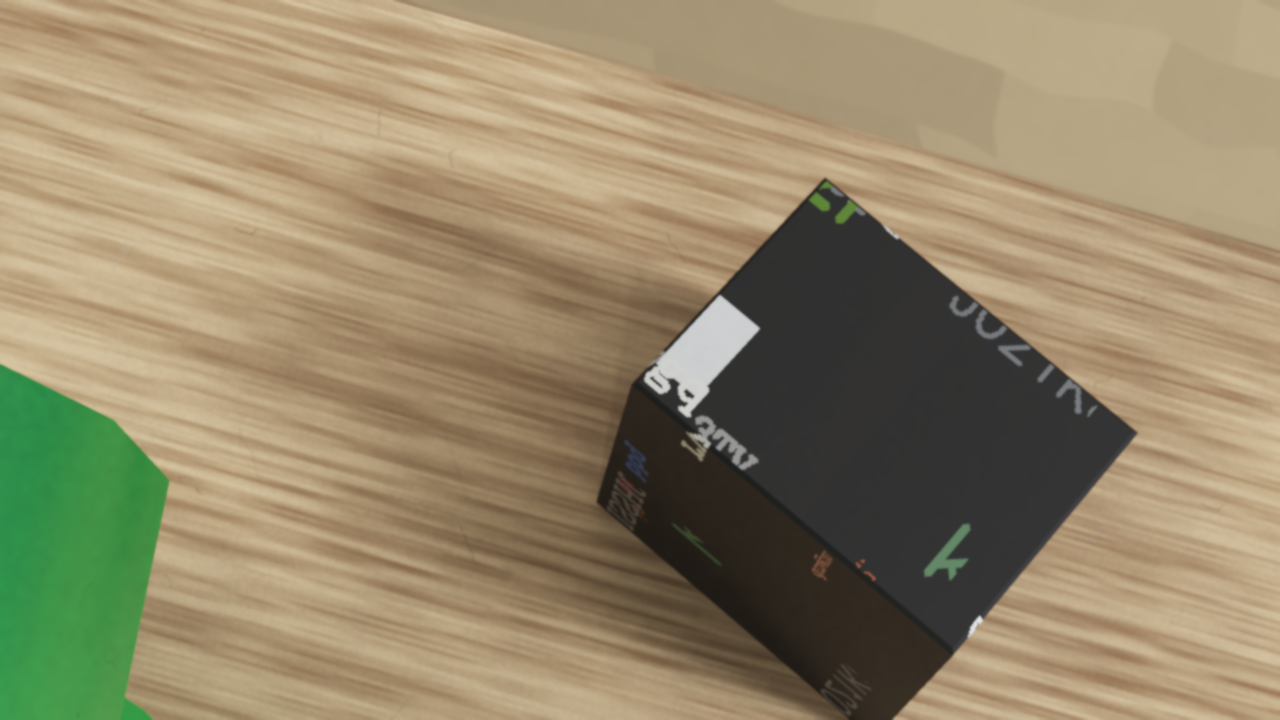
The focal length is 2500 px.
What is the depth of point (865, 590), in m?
0.41
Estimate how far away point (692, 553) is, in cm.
46.0
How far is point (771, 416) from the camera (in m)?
0.41
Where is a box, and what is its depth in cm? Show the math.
Pixel: (853, 456)
Edge pixels: (689, 322), (1008, 588)
Span in the image = sqrt((1008 - 689)**2 + (588 - 322)**2) = 415 px
Real span ~ 6.9 cm
Distance from the camera = focal length * real span / span in the image = 2500 * 6.9 / 415 = 41.6 cm
